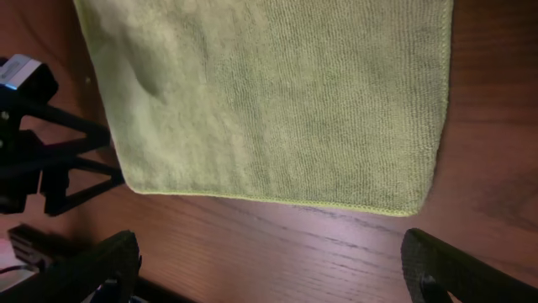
If the hand keeps moving straight where it points, how far until the fingertips are level with the green cloth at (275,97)? -> roughly 12.0 centimeters
the move, not forward, that aims the claw at the green cloth? -> right: 0.6 centimeters / up: 2.5 centimeters
